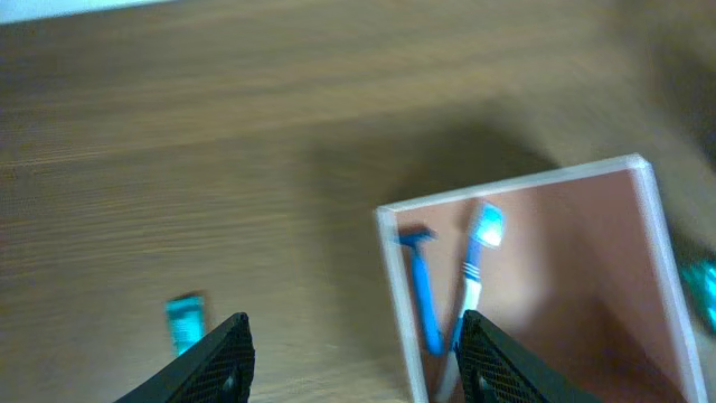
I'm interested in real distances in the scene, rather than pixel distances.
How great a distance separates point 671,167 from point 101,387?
0.591 metres

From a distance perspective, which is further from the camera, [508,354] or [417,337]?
[417,337]

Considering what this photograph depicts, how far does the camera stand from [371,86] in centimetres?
35.7

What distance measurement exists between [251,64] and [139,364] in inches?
12.17

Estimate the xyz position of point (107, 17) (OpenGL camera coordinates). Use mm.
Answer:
(-256, 188, -366)

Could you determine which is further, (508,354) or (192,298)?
(192,298)

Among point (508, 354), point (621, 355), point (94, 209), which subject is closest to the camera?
point (508, 354)

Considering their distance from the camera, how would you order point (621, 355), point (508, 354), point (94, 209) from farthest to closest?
point (94, 209) > point (621, 355) > point (508, 354)

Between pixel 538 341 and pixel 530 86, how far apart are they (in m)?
0.248

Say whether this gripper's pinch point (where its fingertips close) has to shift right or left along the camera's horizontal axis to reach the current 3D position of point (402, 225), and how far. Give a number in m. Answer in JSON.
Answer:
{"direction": "right", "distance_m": 0.042}

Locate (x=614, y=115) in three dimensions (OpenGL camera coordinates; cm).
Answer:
(25.3, 8.5, -35.6)

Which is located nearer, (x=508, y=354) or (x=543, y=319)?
(x=508, y=354)

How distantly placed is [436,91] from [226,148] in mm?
214

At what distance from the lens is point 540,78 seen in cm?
35.9

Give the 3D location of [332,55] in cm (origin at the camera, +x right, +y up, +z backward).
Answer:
(-2.6, 14.5, -35.9)

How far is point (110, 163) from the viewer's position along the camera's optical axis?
0.354m

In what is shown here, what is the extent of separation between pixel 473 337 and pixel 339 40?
1.113 feet

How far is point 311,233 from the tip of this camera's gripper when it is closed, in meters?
0.257

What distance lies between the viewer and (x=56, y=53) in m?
0.362

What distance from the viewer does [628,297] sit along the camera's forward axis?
302mm

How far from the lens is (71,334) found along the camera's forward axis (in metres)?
0.345

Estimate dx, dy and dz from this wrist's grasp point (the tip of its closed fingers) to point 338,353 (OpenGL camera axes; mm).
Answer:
(-19, -109, -247)

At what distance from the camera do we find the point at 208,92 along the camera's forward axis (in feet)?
1.173

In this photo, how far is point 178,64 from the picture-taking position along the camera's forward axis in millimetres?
360

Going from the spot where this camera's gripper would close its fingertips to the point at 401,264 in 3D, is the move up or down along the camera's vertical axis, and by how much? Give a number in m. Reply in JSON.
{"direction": "down", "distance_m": 0.026}

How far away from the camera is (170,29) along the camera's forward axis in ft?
1.192

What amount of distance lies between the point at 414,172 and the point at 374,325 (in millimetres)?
150
